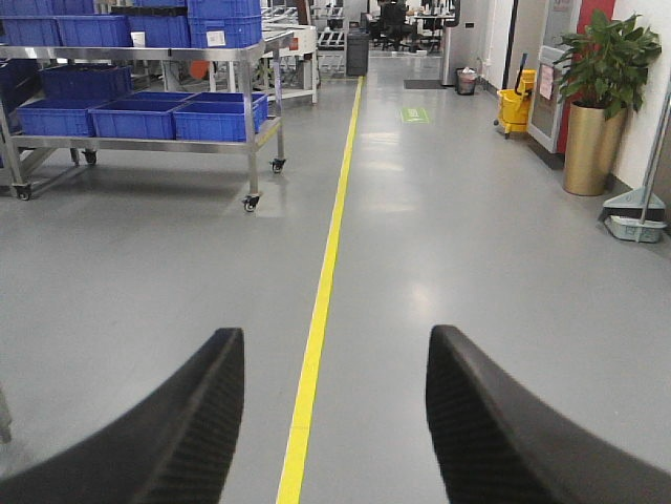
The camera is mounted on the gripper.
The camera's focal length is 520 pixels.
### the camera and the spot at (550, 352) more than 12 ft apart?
No

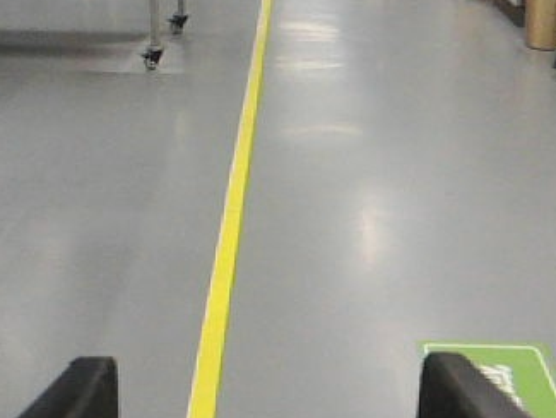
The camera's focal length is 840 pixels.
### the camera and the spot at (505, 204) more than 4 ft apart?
Yes

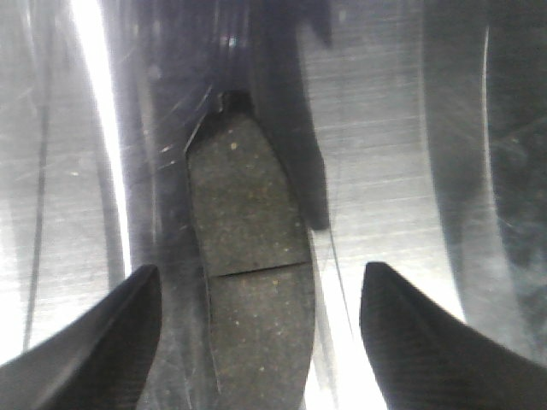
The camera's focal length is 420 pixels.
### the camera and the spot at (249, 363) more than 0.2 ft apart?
Yes

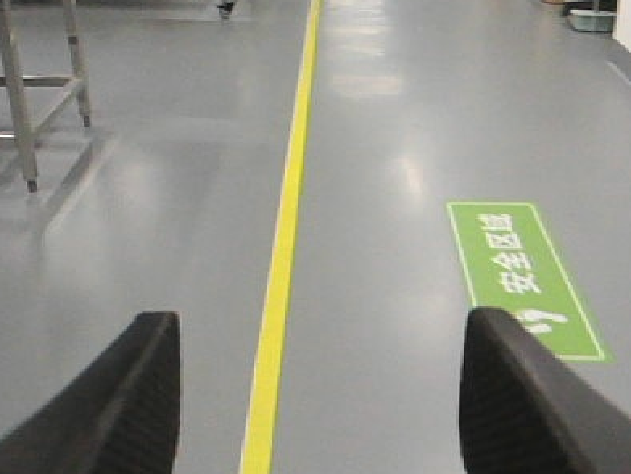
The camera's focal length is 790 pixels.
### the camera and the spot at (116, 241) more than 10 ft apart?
No

